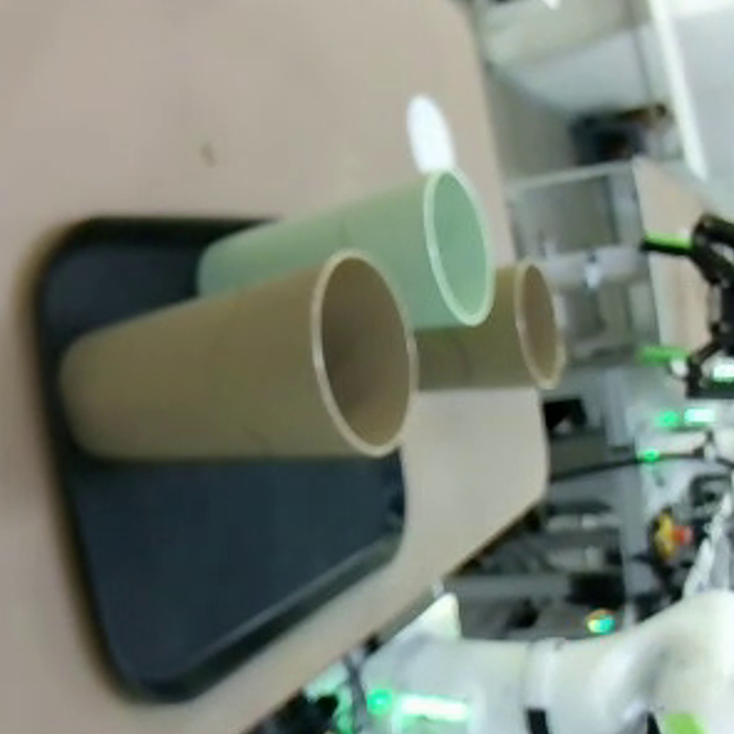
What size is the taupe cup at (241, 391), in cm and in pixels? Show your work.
Physical size ~ 16.6 cm
Opposite edges: (81, 442), (409, 339)
Apparent size = sqrt((409 - 81)**2 + (442 - 339)**2) = 344 px
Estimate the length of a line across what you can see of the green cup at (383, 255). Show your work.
Physical size ~ 17.3 cm
Opposite edges: (196, 276), (487, 244)
Apparent size = sqrt((487 - 196)**2 + (276 - 244)**2) = 293 px
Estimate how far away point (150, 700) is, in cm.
45.0
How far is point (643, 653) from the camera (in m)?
0.87
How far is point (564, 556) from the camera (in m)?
2.62
